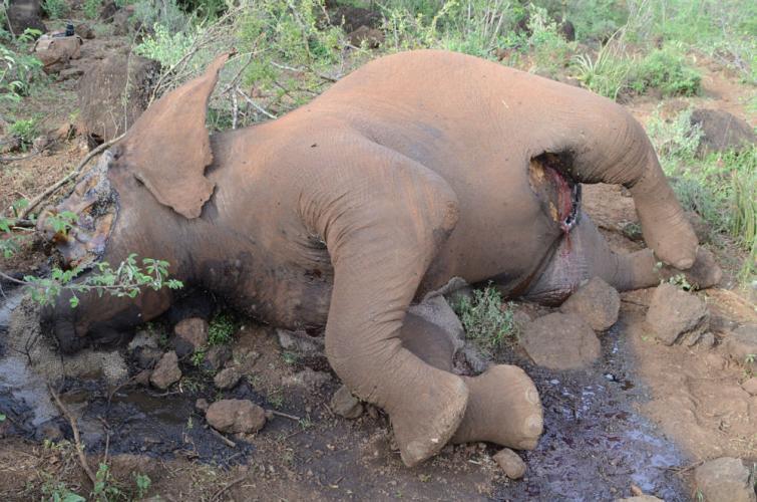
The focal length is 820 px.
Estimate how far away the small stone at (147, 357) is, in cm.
357.8
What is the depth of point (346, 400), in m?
3.35
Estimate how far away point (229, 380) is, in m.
3.48
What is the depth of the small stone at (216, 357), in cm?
361.7
